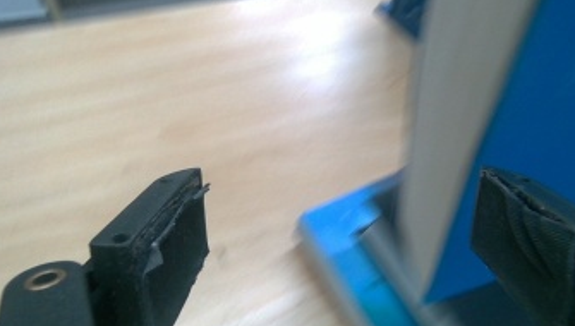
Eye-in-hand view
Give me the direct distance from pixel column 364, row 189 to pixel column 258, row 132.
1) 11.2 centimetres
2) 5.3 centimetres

1

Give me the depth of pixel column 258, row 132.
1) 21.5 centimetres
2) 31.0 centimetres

2

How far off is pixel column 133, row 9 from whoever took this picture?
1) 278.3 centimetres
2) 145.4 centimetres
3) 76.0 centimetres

2

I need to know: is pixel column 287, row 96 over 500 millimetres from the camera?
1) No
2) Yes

1

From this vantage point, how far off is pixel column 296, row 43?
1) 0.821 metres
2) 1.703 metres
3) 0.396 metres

3

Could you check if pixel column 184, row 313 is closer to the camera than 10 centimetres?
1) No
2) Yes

1

